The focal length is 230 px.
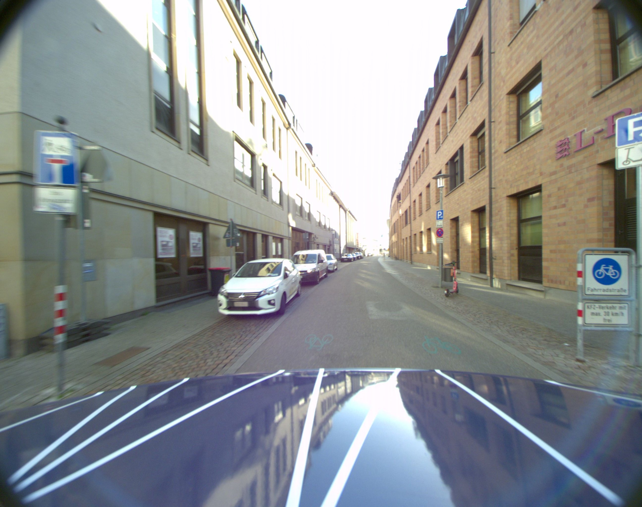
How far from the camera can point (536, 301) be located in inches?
281

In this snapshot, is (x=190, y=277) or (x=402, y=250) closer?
(x=190, y=277)

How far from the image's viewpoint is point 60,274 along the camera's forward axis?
416 centimetres

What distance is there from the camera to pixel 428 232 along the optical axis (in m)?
20.1

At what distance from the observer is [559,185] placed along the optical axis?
249 inches

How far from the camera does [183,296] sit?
7.30 m

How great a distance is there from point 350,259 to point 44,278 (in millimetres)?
35108

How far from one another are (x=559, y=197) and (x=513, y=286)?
3.30m

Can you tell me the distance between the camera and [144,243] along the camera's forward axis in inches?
230

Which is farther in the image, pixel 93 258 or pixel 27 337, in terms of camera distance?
pixel 93 258

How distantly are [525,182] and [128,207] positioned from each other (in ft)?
38.2

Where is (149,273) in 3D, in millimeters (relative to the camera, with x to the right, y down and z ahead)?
(-4558, 465, 5965)

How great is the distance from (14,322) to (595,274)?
8764mm

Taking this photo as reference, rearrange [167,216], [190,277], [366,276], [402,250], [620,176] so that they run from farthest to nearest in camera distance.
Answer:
1. [402,250]
2. [366,276]
3. [190,277]
4. [167,216]
5. [620,176]

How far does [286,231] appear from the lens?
18.0 m

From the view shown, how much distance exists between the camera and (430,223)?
18.9 metres

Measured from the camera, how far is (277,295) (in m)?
5.69

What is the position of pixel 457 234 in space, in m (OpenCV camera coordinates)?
(8.47, -1.36, 14.08)

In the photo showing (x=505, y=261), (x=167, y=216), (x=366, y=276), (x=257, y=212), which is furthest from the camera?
(x=366, y=276)

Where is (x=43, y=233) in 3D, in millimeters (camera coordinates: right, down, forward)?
(-4885, -396, 3948)

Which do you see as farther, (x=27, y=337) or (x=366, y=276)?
(x=366, y=276)

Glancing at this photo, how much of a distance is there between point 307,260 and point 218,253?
525 cm

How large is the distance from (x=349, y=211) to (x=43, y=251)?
54067 millimetres
